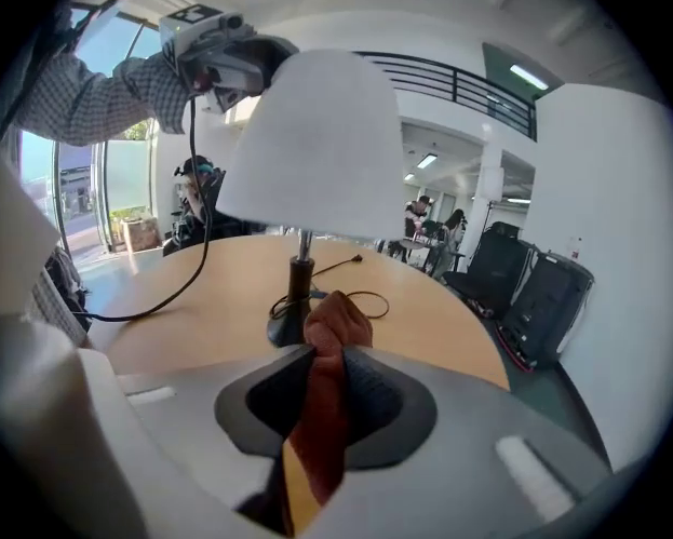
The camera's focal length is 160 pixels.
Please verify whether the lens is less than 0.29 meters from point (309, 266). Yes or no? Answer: yes
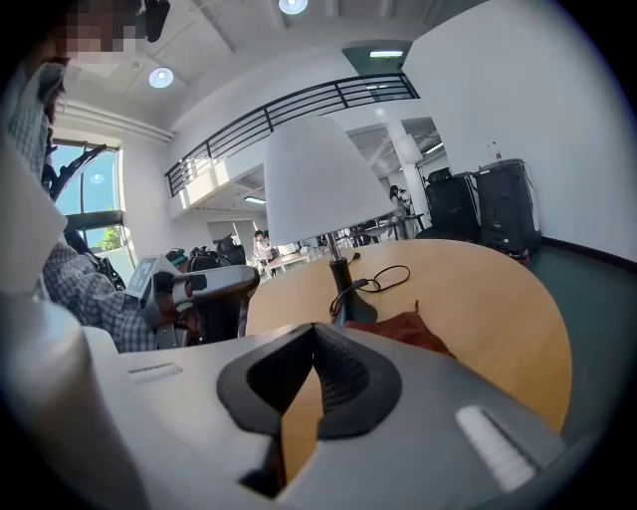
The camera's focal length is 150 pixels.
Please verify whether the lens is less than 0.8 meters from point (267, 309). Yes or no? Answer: yes
